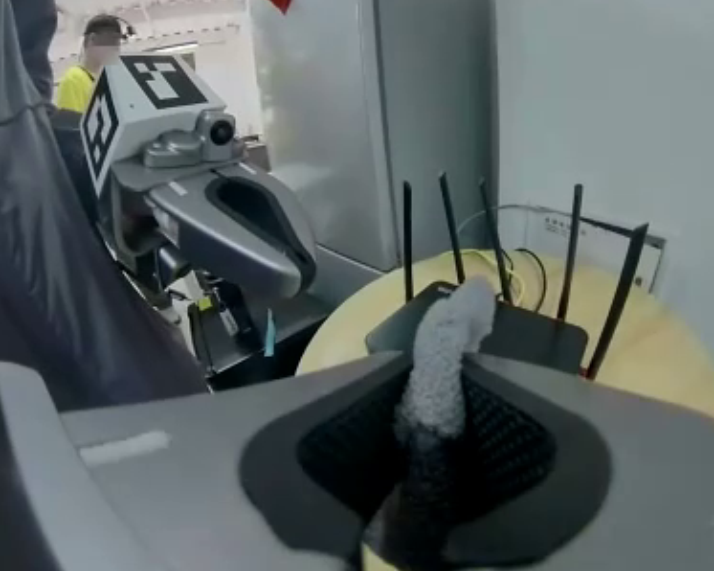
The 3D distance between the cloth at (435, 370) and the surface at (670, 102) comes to 56.4 centimeters.
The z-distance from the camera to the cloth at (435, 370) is 9.6 centimeters.
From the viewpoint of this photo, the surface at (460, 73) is 56.9 centimeters away.
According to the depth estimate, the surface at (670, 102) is 22.2 centimeters from the camera.
